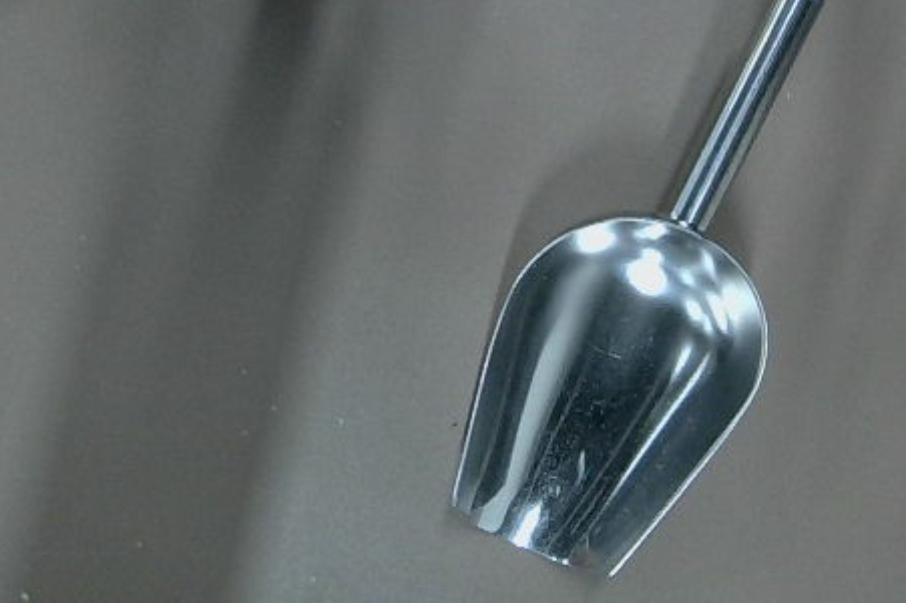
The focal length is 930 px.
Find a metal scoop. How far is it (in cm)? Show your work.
Location: (619, 384)
Opposite edges: (594, 221), (769, 350)
Size in the image = √((769 − 594)² + (350 − 221)²) = 217 px
Real size ≈ 7.9 cm
Depth = focal length × real size ÷ size in the image = 930 × 7.9 ÷ 217 = 33.9 cm
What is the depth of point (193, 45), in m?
0.370
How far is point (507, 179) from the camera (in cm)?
37.6
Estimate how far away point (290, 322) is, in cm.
37.2
